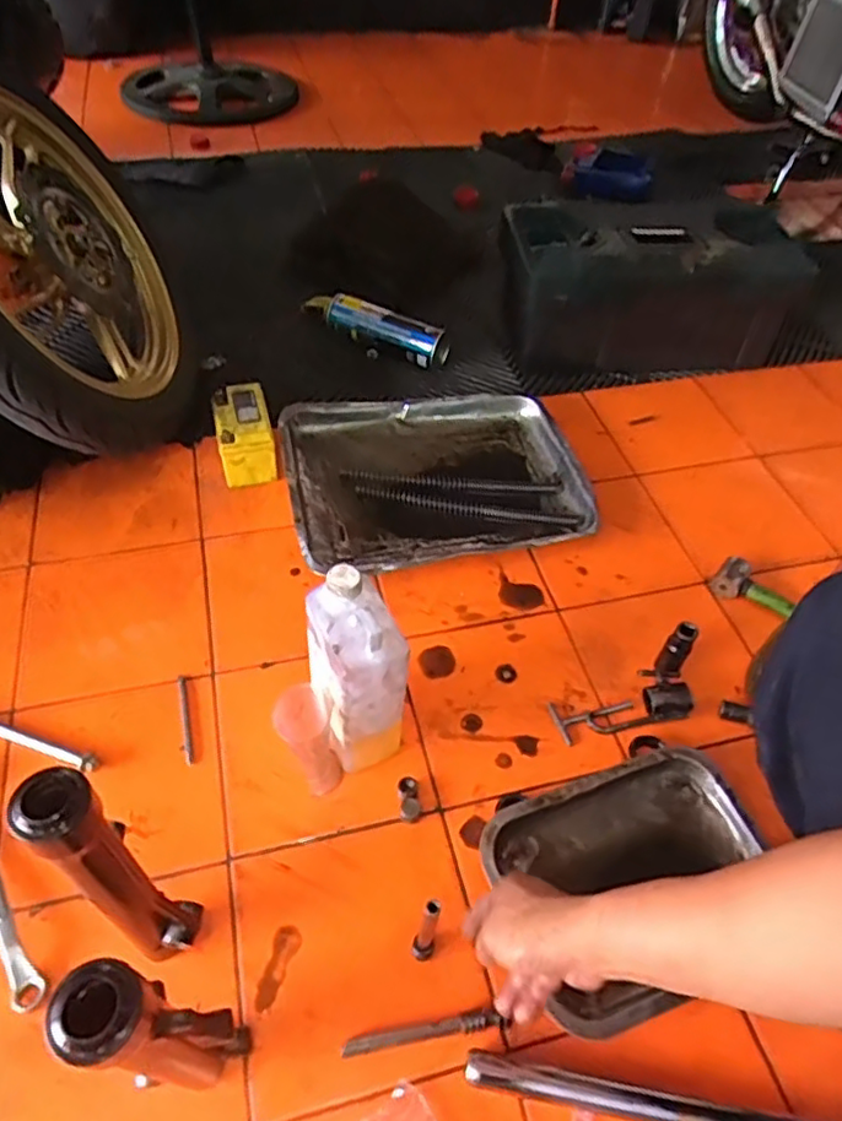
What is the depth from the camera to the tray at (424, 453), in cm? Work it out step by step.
Opposite edges: (289, 498), (578, 459)
Real size parallel to the image plane ≈ 38.7 cm
Apparent size = √((578 − 289)² + (498 − 459)²) = 292 px
Focal length ≈ 720 px
Depth = focal length × real size / apparent size = 720 × 38.7 / 292 = 95.4 cm
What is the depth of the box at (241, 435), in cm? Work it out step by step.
Opposite edges: (236, 384), (253, 486)
Real size parallel to the image plane ≈ 13.9 cm
Apparent size = √((253 − 236)² + (486 − 384)²) = 103 px
Depth = focal length × real size / apparent size = 720 × 13.9 / 103 = 97.2 cm
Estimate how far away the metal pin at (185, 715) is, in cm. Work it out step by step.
Opposite edges: (182, 676), (190, 764)
Real size parallel to the image plane ≈ 9.1 cm
Apparent size = √((190 − 182)² + (764 − 676)²) = 88 px
Depth = focal length × real size / apparent size = 720 × 9.1 / 88 = 74.5 cm
